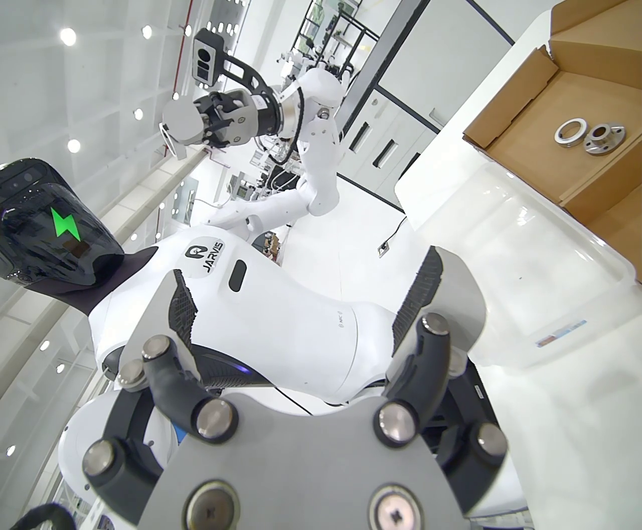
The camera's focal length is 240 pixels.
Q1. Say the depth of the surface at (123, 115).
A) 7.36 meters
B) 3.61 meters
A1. B)

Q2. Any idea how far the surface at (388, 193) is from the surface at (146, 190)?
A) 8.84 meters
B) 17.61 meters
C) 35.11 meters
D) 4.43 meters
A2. D)

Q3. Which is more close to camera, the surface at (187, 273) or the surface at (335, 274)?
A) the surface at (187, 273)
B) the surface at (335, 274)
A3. A)

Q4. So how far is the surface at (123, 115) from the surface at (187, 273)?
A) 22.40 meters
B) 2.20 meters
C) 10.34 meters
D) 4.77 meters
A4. D)

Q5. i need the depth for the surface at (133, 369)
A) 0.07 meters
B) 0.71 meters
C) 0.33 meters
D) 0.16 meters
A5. A)

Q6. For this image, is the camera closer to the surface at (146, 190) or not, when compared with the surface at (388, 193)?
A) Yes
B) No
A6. B)

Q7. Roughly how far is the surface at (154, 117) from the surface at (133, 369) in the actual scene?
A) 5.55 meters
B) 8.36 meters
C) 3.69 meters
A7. A)

